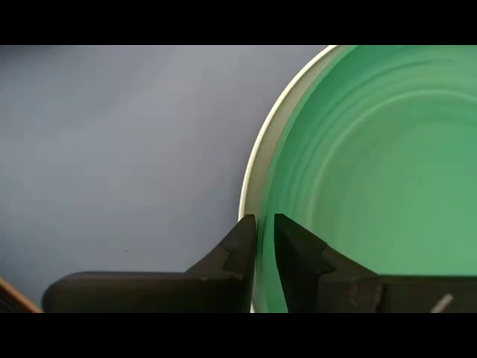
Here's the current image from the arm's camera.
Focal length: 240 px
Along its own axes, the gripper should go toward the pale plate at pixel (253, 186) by 4 millimeters to the left and 11 millimeters up.
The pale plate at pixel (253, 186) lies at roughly 122 millimeters from the camera.
